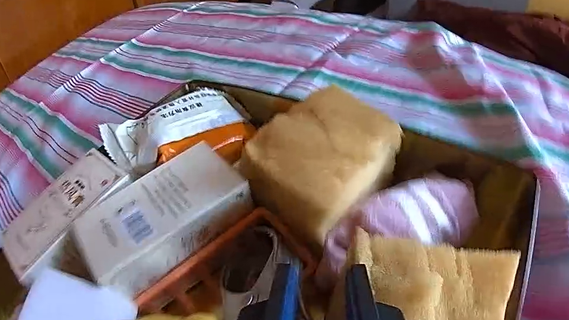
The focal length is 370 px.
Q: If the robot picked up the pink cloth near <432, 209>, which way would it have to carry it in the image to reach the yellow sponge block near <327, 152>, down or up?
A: up
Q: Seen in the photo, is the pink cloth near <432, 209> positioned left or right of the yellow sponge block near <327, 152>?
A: right
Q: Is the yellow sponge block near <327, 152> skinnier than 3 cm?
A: No.
